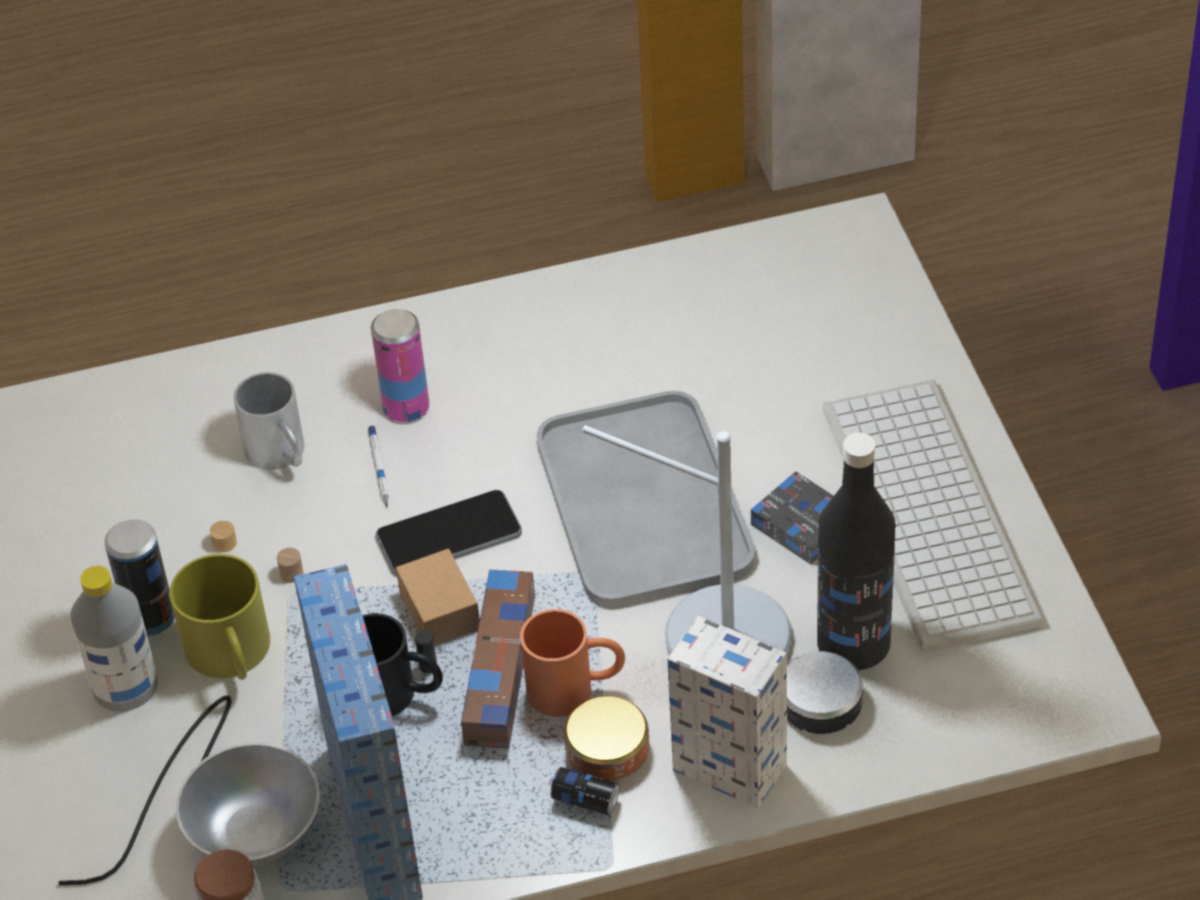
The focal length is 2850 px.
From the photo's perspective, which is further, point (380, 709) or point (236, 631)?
point (236, 631)

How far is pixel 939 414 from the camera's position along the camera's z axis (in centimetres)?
313.2

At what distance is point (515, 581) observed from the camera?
296.8 cm

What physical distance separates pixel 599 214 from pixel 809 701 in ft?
5.360

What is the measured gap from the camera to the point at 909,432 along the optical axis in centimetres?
311.6

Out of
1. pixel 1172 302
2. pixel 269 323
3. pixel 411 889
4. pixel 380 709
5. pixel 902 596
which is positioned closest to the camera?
pixel 380 709

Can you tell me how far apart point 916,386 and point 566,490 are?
408 millimetres

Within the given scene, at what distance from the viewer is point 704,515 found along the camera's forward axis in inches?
120.70

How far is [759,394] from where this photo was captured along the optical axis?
3.188 meters

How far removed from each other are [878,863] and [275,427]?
980mm

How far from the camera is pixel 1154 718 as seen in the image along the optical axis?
12.010ft

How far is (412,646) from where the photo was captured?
2967 millimetres

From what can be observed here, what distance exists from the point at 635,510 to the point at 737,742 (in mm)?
404

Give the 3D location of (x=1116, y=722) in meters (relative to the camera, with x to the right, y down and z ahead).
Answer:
(0.518, 0.273, 2.859)

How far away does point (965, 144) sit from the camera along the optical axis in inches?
174.02

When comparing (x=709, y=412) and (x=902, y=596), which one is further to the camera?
(x=709, y=412)

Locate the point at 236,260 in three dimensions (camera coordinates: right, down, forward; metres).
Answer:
(-0.551, -0.287, 4.322)

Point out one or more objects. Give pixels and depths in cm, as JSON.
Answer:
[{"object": "box", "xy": [497, 660], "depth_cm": 289.8}]
